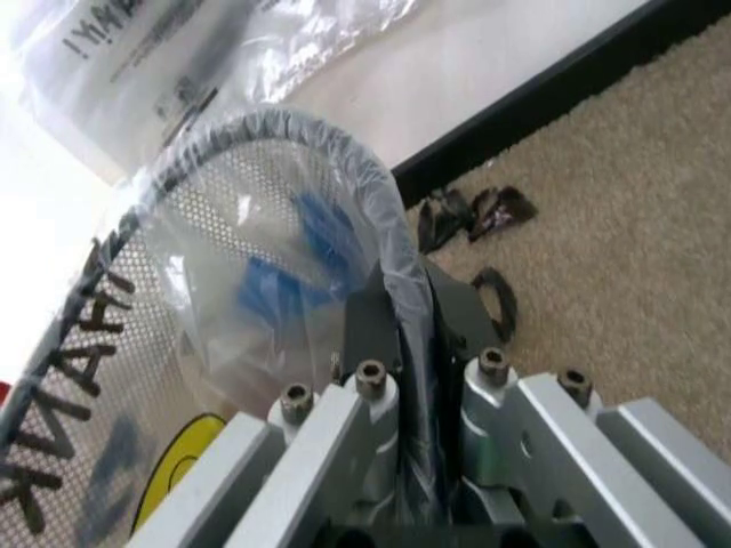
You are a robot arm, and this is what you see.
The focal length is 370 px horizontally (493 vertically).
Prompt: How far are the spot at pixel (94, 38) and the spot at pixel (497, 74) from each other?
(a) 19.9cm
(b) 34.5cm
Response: b

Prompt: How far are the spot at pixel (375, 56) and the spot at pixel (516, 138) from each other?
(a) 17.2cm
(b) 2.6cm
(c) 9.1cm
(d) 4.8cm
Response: a

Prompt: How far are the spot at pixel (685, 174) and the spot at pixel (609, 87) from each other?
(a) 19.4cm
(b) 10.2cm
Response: b

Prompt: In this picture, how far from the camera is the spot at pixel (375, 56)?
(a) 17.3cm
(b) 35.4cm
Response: b

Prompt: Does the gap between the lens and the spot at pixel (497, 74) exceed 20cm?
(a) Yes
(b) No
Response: a

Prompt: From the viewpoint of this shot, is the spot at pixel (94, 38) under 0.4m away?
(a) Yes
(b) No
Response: a

